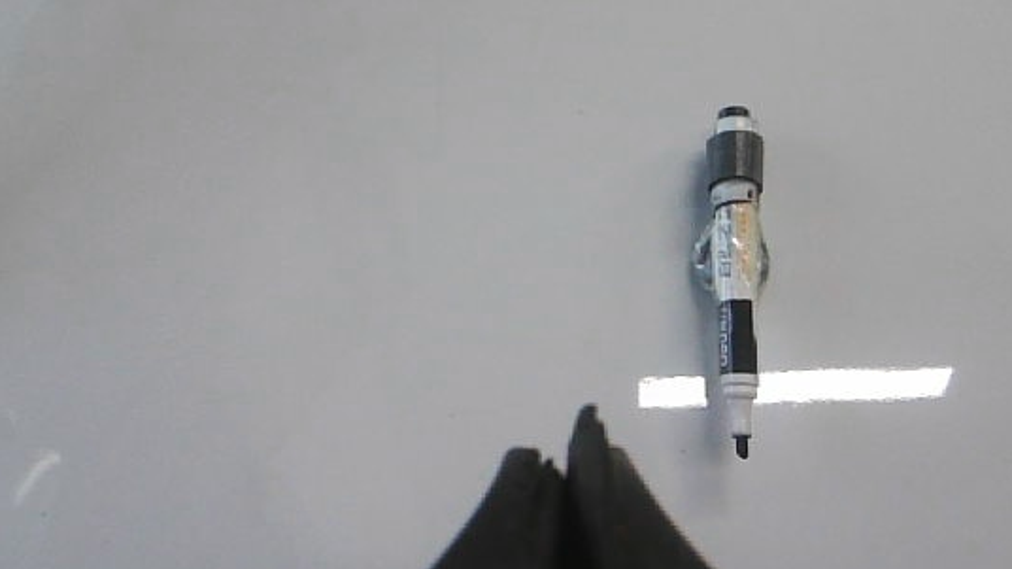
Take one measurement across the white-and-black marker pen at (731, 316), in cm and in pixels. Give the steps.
Actual size ≈ 12.8 cm
Endpoints: (731, 106), (731, 435)
Size in pixels = 435 − 106 = 329 px
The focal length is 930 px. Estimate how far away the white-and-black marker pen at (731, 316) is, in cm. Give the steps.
Depth = focal length × actual size / size in pixels = 930 × 12.8 / 329 = 36.2 cm
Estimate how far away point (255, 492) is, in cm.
36.5
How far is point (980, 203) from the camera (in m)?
0.387
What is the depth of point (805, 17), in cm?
40.6
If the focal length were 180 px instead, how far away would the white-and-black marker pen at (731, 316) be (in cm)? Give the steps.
Depth = focal length × actual size / size in pixels = 180 × 12.8 / 329 = 7.0 cm
